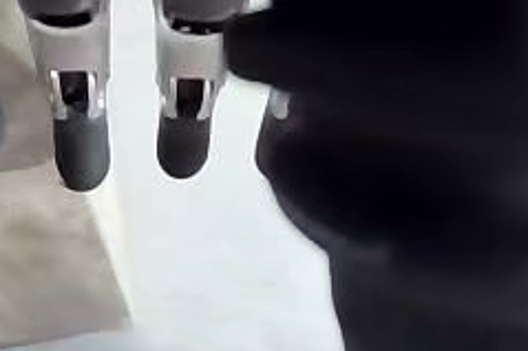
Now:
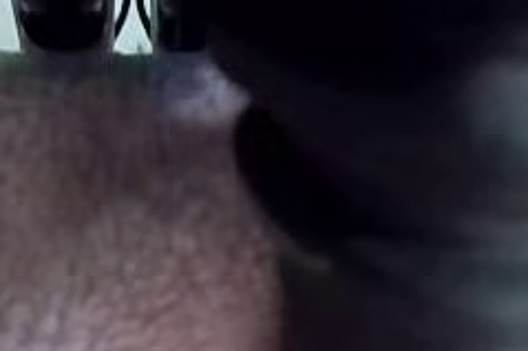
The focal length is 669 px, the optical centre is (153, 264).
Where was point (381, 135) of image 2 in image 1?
on the gripper
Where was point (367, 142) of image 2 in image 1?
on the gripper
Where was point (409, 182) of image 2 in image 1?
on the gripper
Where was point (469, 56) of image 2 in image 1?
on the gripper
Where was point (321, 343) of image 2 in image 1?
on the gripper
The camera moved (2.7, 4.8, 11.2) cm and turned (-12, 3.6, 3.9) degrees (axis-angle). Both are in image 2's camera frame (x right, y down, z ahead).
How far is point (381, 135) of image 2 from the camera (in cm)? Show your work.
Match in image 1: it moves with the camera, so can't triangulate
Depth by eye ~ 7.3 cm
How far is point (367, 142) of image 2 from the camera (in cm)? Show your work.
Match in image 1: it moves with the camera, so can't triangulate
Depth by eye ~ 7.5 cm
